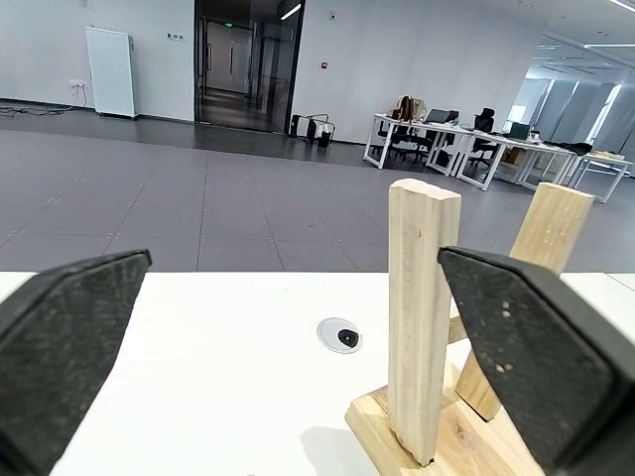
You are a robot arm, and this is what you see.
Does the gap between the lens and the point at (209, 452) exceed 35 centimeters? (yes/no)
no
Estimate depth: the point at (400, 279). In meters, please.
0.199 meters from the camera.
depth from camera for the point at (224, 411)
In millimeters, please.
Close to 279 millimeters.
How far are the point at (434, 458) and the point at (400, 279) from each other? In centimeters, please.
Close to 16.5 centimeters.
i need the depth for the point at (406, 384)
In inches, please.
8.8 inches, roughly.
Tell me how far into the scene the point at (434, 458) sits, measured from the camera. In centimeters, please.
The depth is 24.8 centimeters.
